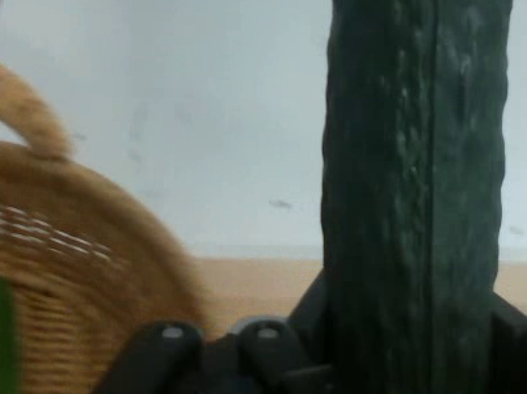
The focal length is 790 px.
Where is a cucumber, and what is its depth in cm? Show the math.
Position in the image: (422, 123)
Opposite edges: (325, 124), (502, 137)
Span in pixels = √((502 - 325)² + (137 - 124)²) = 177 px
Physical span ≈ 3.0 cm
Depth = focal length · physical span / span in pixels = 790 · 3.0 / 177 = 13.4 cm
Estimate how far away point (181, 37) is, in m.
0.455
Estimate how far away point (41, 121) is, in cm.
31.2
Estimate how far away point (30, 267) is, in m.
0.373
